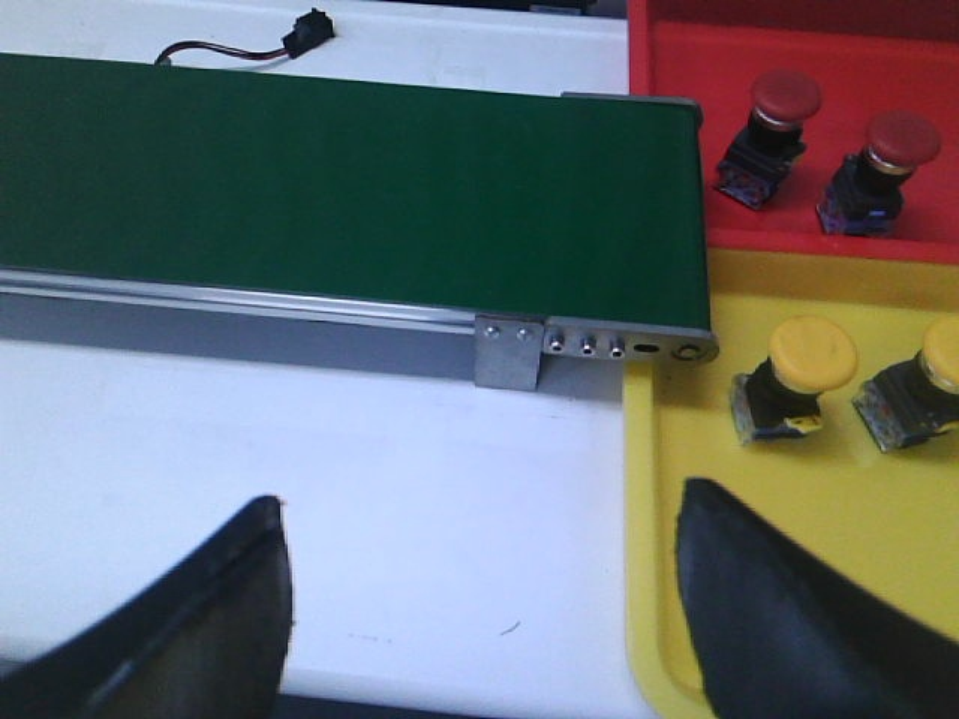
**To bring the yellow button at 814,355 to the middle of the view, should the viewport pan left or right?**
right

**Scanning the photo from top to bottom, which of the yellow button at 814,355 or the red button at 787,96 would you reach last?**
the yellow button

